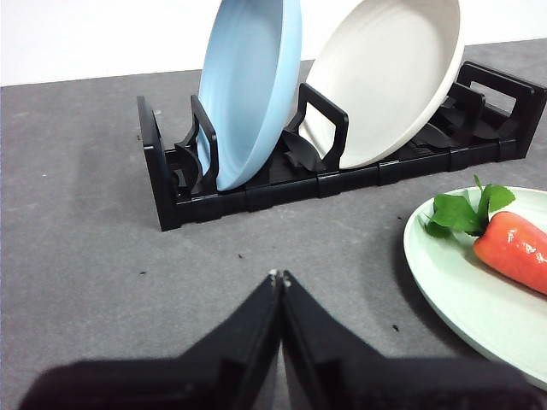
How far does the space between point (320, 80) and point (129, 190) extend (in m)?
0.235

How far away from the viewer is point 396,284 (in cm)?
27.6

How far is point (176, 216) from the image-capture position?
1.056 ft

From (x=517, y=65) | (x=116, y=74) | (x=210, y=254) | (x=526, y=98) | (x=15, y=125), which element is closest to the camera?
(x=210, y=254)

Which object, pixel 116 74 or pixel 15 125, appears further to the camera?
pixel 116 74

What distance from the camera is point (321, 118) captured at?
441 mm

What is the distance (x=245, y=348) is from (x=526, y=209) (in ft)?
1.064

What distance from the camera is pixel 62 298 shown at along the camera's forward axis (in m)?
0.264

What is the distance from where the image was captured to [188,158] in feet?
1.258

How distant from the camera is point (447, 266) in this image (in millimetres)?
283

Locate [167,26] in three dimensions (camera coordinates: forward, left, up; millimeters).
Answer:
(657, 190, 301)

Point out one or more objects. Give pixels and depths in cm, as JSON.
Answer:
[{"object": "rack", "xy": [257, 192], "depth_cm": 34.1}, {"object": "carrot", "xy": [517, 251], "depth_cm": 26.0}, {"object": "plate", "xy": [461, 291], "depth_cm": 26.5}]

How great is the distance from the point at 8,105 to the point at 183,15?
0.302m

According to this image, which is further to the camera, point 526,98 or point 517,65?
point 517,65

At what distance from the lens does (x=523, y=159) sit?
1.415 ft

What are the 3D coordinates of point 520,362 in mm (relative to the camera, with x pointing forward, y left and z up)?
(221, -136, -89)

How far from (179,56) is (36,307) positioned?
1.778 feet

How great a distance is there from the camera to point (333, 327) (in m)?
0.091
